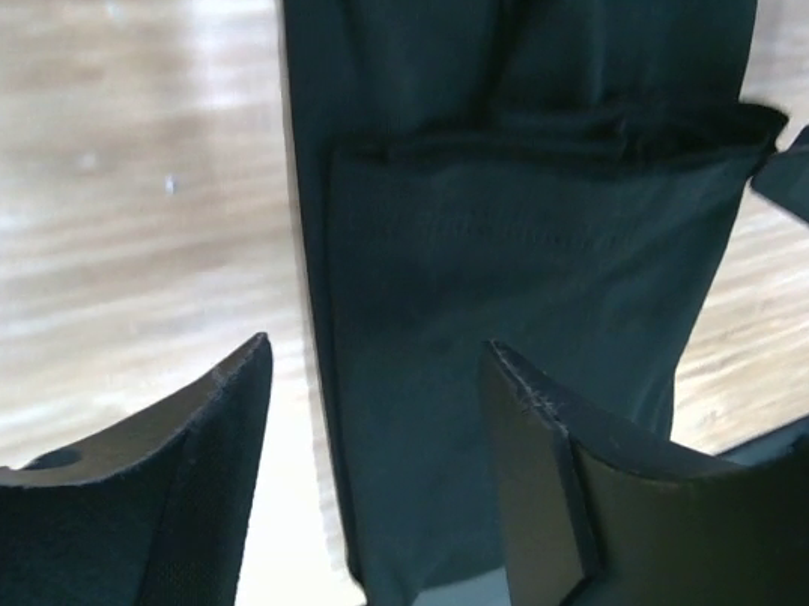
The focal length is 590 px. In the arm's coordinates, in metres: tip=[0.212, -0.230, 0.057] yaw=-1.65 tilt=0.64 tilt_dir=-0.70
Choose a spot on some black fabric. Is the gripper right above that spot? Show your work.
Black fabric: at (527, 145)
Spot straight below the gripper: (333, 296)
Error right in the picture: about 0.060 m
Error up in the picture: about 0.044 m
Picture right, in the arm's axes = (cos(yaw), sin(yaw)) = (cos(-1.65), sin(-1.65)) = (-0.079, -0.997)
Picture up, in the arm's axes = (-sin(yaw), cos(yaw)) = (0.997, -0.079)
Move = error right * picture right + error up * picture up = 0.060 * (-0.079, -0.997) + 0.044 * (0.997, -0.079) = (0.039, -0.063) m
Goal = tip + move = (0.212, -0.230) + (0.039, -0.063) = (0.251, -0.293) m
Distance to move = sqrt(0.039^2 + (-0.063)^2) = 0.074 m
Lined up (within 0.02 m)? 0.074 >= 0.02, so no
